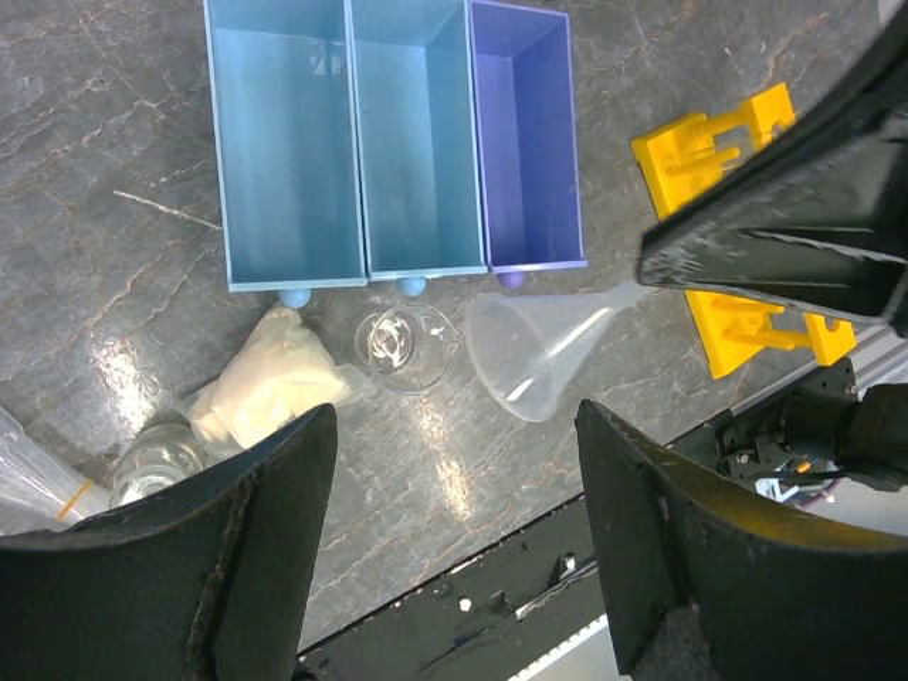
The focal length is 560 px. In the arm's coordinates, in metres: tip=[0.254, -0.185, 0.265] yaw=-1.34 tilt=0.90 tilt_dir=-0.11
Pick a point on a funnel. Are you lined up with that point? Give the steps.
Funnel: pixel (528, 341)
Going straight down, the gripper lands at: (325, 358)
Gap right in the image ≈ 0.056 m
Gap up in the image ≈ 0.016 m
Image right, in the arm's axes = (cos(yaw), sin(yaw)) = (cos(-1.34), sin(-1.34)) = (0.229, -0.973)
Image up, in the arm's axes = (-sin(yaw), cos(yaw)) = (0.973, 0.229)
Move = gap right * image right + gap up * image up = 0.056 * (0.229, -0.973) + 0.016 * (0.973, 0.229) = (0.028, -0.051) m
Target = tip + move = (0.254, -0.185) + (0.028, -0.051) = (0.282, -0.236) m
Distance to move = sqrt(0.028^2 + (-0.051)^2) = 0.058 m
Lined up (within 0.02 m)? 0.058 >= 0.02, so no
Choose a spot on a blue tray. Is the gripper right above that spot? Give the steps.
Blue tray: pixel (278, 53)
Going straight down, the gripper lands at: (325, 358)
Gap right in the image ≈ -0.022 m
Gap up in the image ≈ 0.198 m
Image right, in the arm's axes = (cos(yaw), sin(yaw)) = (cos(-1.34), sin(-1.34)) = (0.229, -0.973)
Image up, in the arm's axes = (-sin(yaw), cos(yaw)) = (0.973, 0.229)
Move = gap right * image right + gap up * image up = -0.022 * (0.229, -0.973) + 0.198 * (0.973, 0.229) = (0.188, 0.067) m
Target = tip + move = (0.254, -0.185) + (0.188, 0.067) = (0.442, -0.118) m
Distance to move = sqrt(0.188^2 + 0.067^2) = 0.200 m
Lined up (within 0.02 m)? 0.200 >= 0.02, so no
